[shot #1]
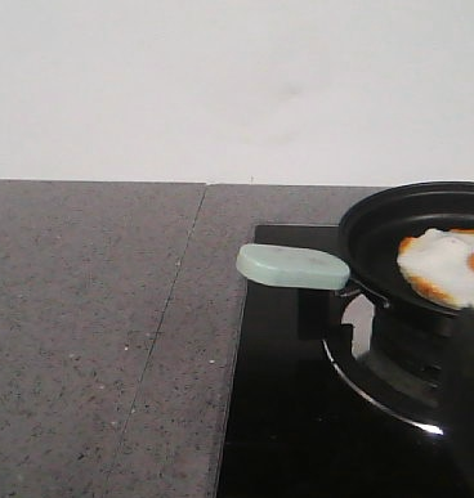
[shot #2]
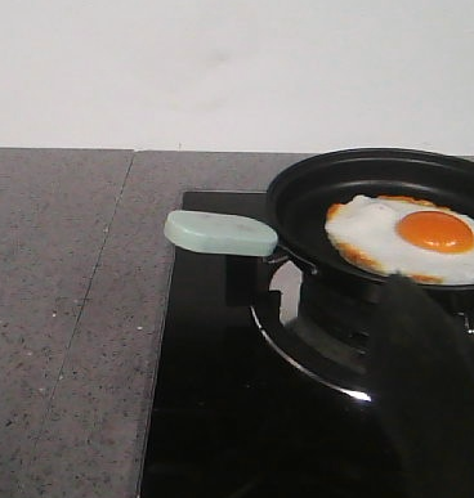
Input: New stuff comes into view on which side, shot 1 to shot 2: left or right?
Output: right
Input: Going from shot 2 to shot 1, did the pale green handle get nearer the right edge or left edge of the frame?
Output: right edge
